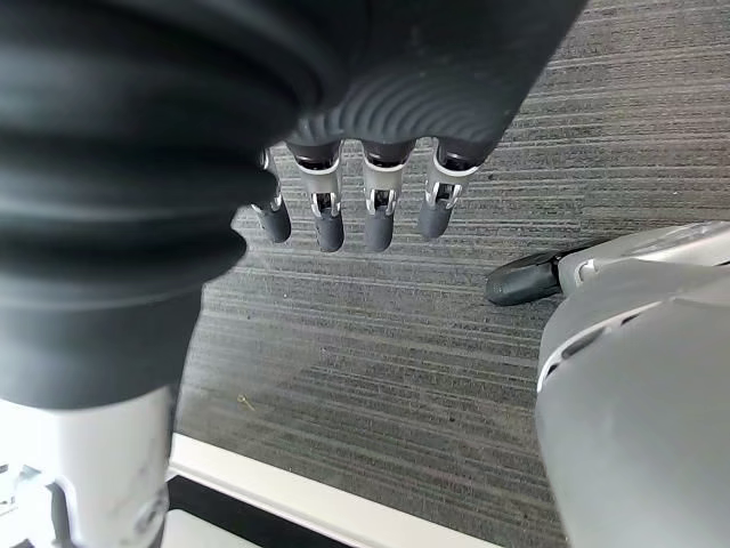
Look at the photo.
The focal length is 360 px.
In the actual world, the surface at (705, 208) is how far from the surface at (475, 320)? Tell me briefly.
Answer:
~13.1 inches
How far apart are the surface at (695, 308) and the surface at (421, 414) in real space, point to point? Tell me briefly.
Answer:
Straight line: 23.1 inches.
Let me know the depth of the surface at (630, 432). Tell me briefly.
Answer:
Around 3.7 inches.
